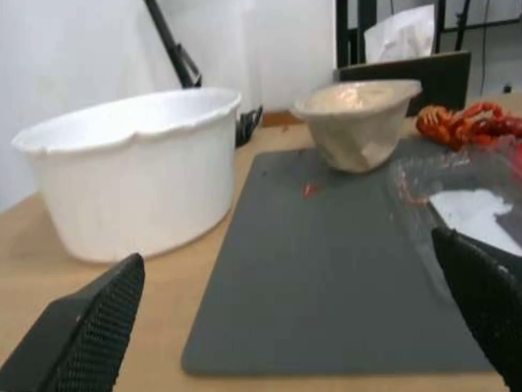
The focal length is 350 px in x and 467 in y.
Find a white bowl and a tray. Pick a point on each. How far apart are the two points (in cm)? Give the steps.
White bowl: at (135, 168), depth ≈ 28.4 cm
Tray: at (508, 197), depth ≈ 30.5 cm
Difference in the image plane ≈ 31.9 cm
Depth difference = 30.5 - 28.4 = 2.1 cm
Straight-line distance = √(difference in the image plane² + depth difference²) = √(31.9² + 2.1²) = 32.0 cm
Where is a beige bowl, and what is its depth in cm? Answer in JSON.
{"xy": [357, 122], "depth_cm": 37.4}
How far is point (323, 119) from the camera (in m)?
0.38
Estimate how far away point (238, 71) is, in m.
0.76
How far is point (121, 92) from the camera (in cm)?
80.9
